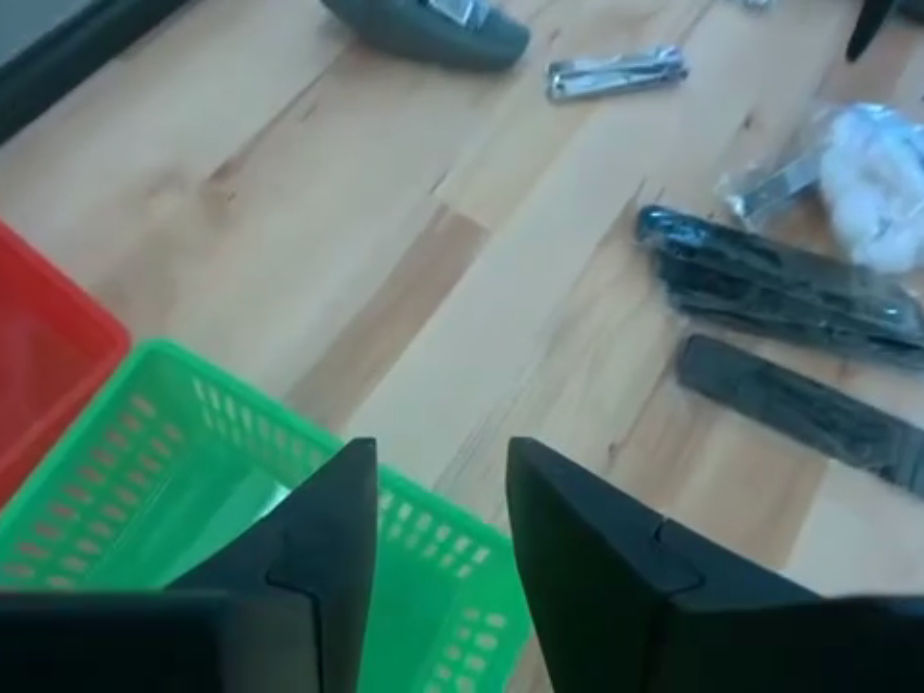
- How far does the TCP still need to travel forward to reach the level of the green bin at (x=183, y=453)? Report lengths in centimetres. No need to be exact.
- Roughly 12cm.
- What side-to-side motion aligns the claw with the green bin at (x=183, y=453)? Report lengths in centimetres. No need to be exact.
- 9cm to the left.
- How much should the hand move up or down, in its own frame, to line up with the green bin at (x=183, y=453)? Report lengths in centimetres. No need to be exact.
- 7cm down.
